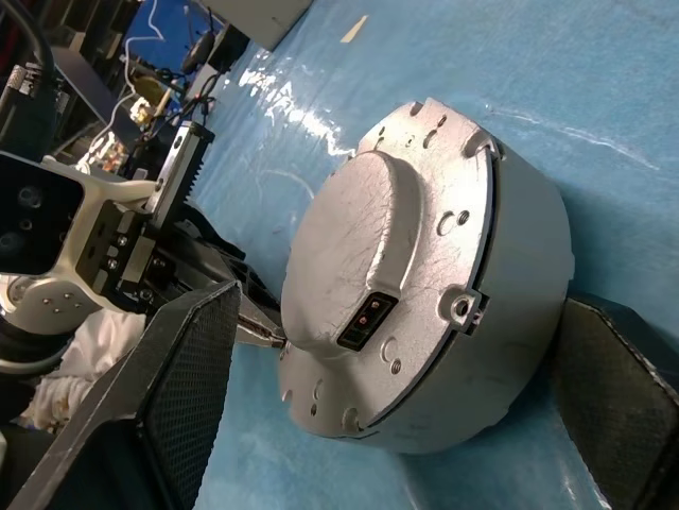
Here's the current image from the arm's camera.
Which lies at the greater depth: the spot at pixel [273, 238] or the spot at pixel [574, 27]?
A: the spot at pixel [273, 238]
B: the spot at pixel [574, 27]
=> A
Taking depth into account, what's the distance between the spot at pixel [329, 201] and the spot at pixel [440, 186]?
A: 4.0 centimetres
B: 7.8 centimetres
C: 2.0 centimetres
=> A
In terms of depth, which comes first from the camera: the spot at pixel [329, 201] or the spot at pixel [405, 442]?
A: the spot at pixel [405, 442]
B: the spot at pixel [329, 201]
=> A
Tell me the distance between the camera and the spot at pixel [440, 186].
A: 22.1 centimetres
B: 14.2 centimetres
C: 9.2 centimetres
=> C
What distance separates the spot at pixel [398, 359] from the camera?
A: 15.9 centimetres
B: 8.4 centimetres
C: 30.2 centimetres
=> B
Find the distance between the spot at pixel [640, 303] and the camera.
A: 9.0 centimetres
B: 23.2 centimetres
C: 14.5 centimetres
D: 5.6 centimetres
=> A
